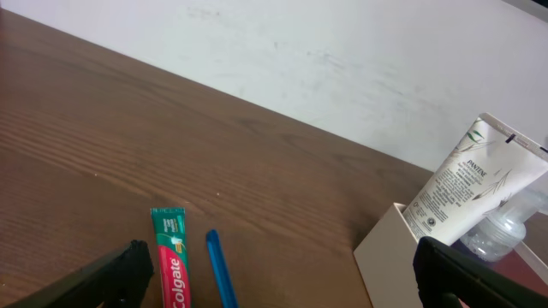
> Is the gripper located left or right of the white Pantene tube near [495, 162] in the camera view?
[A] right
[B] left
B
> Should the gripper move to the right or to the left in order to pull away from the Colgate toothpaste tube near [168, 217]?
[A] right
[B] left
A
> The Colgate toothpaste tube near [168, 217] remains still. In the picture, must the white Pantene tube near [495, 162] travel down or up to get to it?
[A] down
[B] up
A
